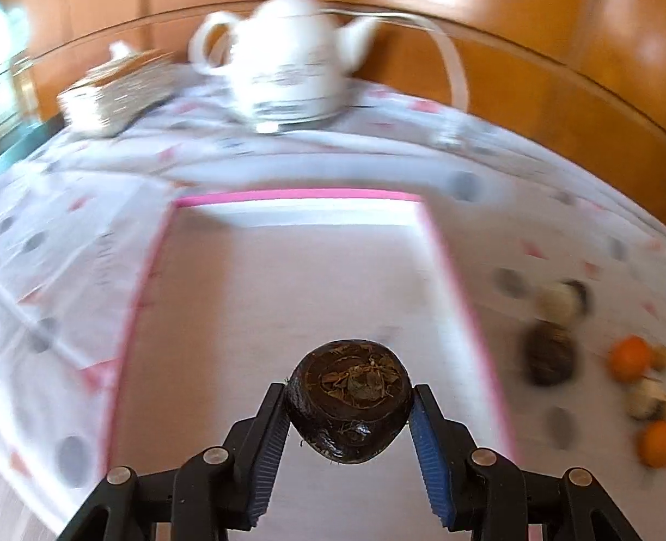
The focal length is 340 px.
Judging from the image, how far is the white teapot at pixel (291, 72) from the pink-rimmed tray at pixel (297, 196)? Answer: Around 7 in.
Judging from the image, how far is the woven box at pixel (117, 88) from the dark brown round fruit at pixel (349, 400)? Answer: Around 20 in.
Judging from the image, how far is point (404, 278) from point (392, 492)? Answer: Around 5 in.
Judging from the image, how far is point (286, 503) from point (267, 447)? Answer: Around 3 in.
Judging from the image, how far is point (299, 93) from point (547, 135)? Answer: Around 14 in.
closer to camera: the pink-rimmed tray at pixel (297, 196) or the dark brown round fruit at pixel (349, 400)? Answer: The dark brown round fruit.
